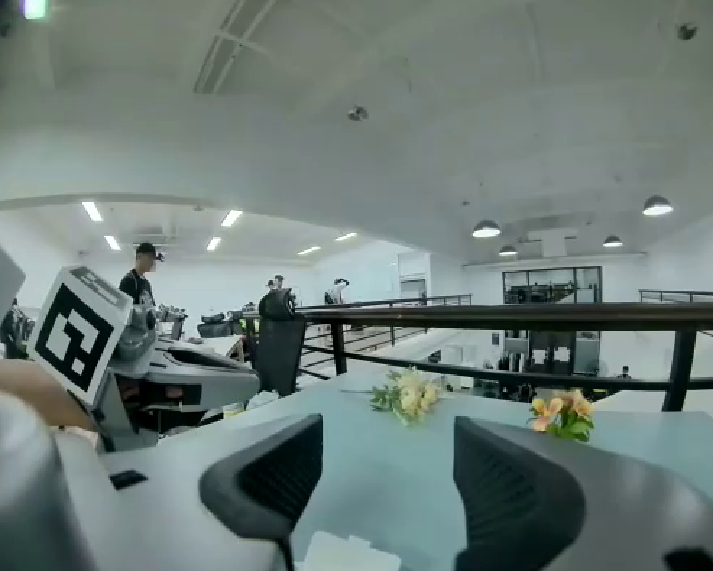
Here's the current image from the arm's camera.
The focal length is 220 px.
By how much does the camera's distance to pixel (362, 162) exceed its distance to pixel (412, 380) (m)? Return JSON.
Answer:
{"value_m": 2.62}
How far from the camera would you say pixel (517, 376) is (m)? Return JSON.
Answer:
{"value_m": 0.53}
how far away is pixel (556, 337) from the camera in this shot
(Unit: m) Return JSON.
Answer:
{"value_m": 4.82}
I'd like the distance from the camera to pixel (391, 221). (Unit: m) Return JSON.
Answer:
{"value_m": 4.03}
Depth-wise, pixel (489, 232) or pixel (556, 338): which comes first? Return JSON.
Answer:
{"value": "pixel (489, 232)"}
